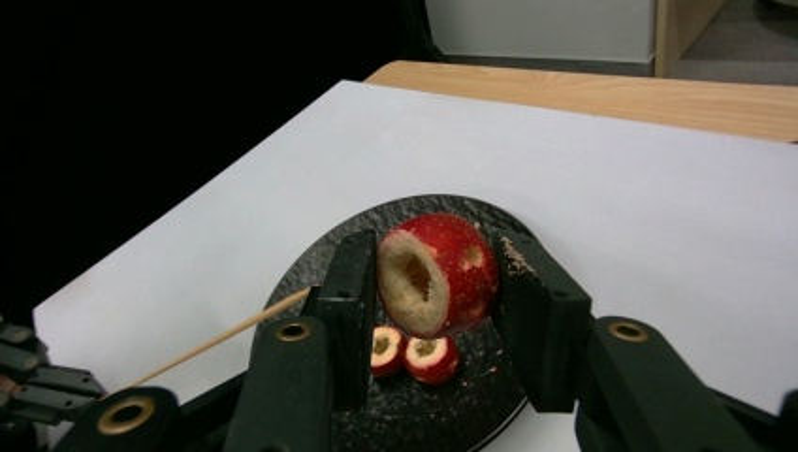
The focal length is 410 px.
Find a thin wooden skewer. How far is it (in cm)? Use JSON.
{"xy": [187, 356], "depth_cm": 33.0}
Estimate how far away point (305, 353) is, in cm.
5.9
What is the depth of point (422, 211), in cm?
32.3
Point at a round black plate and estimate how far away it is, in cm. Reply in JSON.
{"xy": [416, 419], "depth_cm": 21.9}
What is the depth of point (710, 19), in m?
1.522
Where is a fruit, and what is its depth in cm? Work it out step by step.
Position in the image: (435, 260)
Edges: (421, 215), (451, 334)
Size in pixels = sqrt((451 - 421)^2 + (334 - 215)^2) = 123 px
True size: about 2.6 cm
Depth = focal length * true size / size in pixels = 410 * 2.6 / 123 = 8.7 cm
